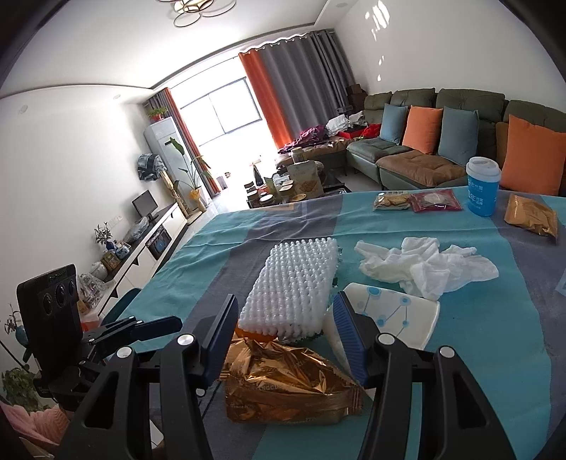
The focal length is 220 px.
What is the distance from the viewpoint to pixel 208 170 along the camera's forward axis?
3.50 meters

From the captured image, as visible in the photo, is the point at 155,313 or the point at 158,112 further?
the point at 158,112

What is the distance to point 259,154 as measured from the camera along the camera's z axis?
156.73 inches

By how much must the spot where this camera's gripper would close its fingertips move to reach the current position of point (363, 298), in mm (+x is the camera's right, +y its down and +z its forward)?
(57, 4, 23)

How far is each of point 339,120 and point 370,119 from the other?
437 mm

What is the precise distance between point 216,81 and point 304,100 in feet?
5.35

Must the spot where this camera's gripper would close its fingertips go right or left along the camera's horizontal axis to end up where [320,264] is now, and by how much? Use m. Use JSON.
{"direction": "right", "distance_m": 0.030}

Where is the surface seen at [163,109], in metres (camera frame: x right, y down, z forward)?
(-2.065, -2.299, 2.739)

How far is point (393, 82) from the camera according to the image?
1886 mm

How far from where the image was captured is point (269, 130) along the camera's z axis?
3.34 metres

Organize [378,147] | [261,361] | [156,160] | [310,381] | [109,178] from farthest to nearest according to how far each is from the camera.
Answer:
[156,160] > [109,178] > [378,147] > [261,361] > [310,381]

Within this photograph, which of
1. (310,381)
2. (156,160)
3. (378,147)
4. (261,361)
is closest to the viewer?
(310,381)

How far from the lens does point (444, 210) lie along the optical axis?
0.26m

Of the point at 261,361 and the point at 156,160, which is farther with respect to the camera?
the point at 156,160

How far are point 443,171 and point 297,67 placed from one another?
124.60 inches

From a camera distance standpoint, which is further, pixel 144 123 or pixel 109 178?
pixel 144 123

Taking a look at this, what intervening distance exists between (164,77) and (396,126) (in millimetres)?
3488

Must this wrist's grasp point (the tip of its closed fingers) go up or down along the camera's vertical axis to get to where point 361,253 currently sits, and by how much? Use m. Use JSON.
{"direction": "up", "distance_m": 0.027}

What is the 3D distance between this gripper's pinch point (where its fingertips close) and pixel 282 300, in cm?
3.9

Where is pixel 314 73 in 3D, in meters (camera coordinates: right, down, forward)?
(0.487, -2.878, 2.797)

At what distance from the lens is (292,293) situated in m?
0.17

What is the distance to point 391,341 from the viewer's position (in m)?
0.07

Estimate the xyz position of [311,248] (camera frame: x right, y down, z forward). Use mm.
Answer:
(26, 4, 219)

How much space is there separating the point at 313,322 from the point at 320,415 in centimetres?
7.1

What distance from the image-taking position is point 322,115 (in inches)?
126.41

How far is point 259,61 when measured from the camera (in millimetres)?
2620

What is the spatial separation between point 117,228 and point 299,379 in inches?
106.02
